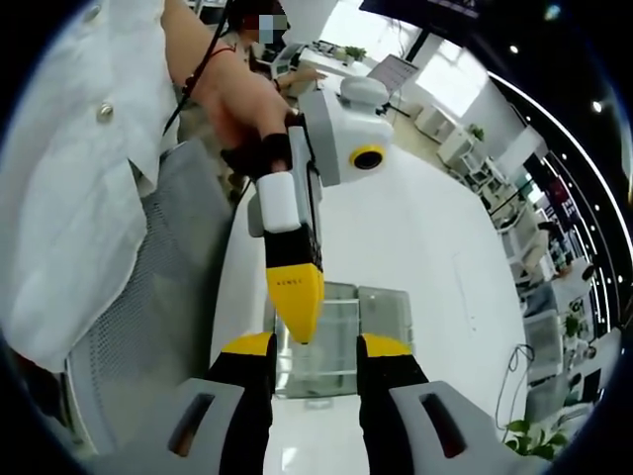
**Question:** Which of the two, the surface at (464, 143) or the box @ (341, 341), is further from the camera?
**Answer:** the surface at (464, 143)

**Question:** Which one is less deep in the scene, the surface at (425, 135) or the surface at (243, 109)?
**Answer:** The surface at (243, 109) is closer to the camera.

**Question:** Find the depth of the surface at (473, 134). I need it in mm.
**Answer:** The surface at (473, 134) sits about 2692mm away.

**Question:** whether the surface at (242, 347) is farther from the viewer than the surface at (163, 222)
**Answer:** No.

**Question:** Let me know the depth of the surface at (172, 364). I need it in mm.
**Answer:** About 169mm.

